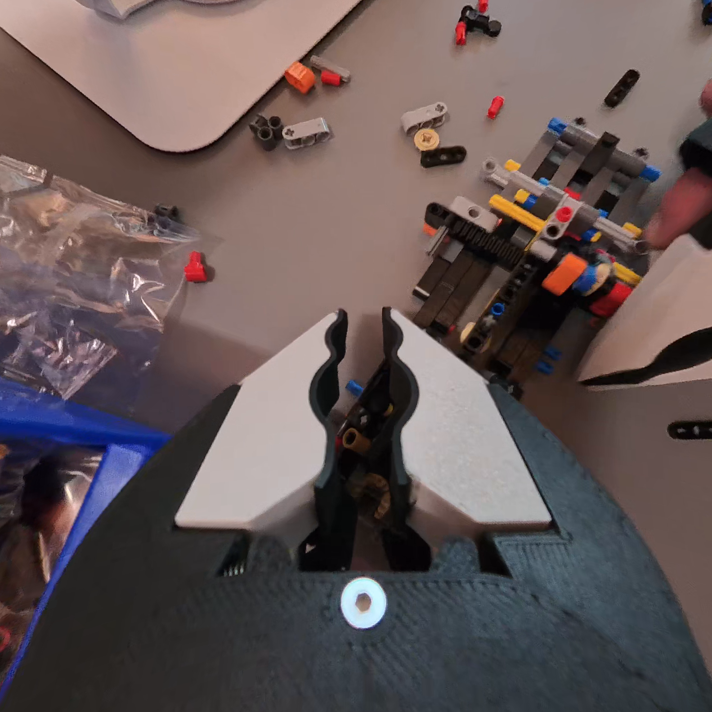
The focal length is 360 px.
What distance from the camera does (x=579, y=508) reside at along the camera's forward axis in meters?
0.064

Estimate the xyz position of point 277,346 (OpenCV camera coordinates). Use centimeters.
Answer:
(-3.6, -0.5, 17.2)

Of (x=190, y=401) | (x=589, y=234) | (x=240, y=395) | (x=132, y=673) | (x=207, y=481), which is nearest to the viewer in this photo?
(x=132, y=673)

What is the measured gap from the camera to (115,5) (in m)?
0.192

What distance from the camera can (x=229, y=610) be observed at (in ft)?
0.162

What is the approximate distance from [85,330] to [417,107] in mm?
200

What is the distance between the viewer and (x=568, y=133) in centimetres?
17.0

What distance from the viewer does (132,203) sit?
18.4cm

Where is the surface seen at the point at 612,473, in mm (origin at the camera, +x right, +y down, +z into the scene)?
(116, 53, 160)

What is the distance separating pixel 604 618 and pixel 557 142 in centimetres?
19.9

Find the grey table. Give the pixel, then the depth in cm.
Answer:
[332,209], 18.3 cm

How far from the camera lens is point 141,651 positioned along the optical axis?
0.046 meters

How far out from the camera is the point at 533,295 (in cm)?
15.4

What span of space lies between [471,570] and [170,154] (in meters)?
0.222

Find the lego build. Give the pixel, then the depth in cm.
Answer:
[537, 247], 13.9 cm

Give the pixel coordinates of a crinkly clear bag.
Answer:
(41, 257)

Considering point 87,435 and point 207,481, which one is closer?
point 207,481

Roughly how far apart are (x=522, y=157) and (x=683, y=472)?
169 mm

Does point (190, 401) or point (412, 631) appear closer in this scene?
point (412, 631)

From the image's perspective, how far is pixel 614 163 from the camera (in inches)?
6.62

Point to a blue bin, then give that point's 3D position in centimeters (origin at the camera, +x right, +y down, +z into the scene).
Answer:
[27,424], at (-7.2, 1.5, 8.2)
